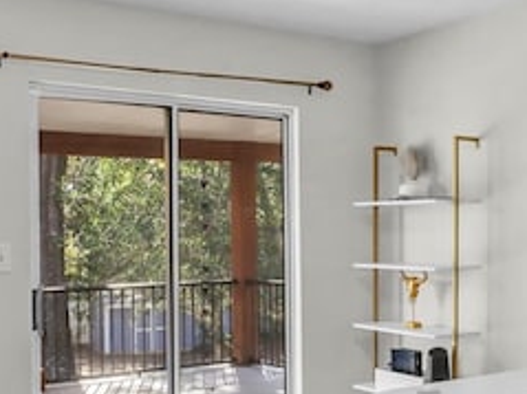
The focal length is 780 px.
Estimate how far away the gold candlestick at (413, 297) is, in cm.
407.8
